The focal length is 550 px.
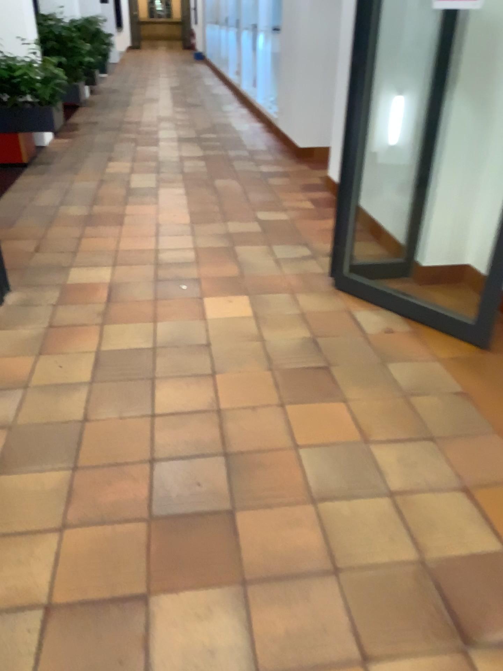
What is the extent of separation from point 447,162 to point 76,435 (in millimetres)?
2240

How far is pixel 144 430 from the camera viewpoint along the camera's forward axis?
2037 millimetres

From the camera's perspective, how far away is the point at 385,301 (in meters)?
2.87

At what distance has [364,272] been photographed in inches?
123

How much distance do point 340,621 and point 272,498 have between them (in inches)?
17.5

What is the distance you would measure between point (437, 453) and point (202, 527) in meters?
0.87

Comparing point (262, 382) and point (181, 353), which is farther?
point (181, 353)

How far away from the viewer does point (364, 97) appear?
2697 millimetres

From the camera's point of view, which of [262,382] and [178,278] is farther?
[178,278]

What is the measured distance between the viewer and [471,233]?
9.86 feet

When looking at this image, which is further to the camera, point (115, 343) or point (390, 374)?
point (115, 343)

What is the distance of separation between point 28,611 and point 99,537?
261 mm

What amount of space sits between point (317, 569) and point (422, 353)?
1.27 metres

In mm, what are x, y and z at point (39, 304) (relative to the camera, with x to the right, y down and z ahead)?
(-1115, -127, 2912)

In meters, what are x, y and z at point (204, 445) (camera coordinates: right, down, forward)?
(-0.16, 0.42, 1.97)

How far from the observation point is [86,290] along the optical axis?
3.06 meters

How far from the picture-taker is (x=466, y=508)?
1714 mm

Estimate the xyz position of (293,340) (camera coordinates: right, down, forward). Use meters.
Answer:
(0.20, 0.06, 2.60)

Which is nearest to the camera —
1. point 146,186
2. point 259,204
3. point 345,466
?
point 345,466

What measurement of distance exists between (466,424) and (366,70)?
1.70 m

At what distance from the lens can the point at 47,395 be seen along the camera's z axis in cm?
221

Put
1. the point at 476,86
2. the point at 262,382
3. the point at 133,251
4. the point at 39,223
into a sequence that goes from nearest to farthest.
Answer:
the point at 262,382 < the point at 476,86 < the point at 133,251 < the point at 39,223

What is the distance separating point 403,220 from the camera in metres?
3.51
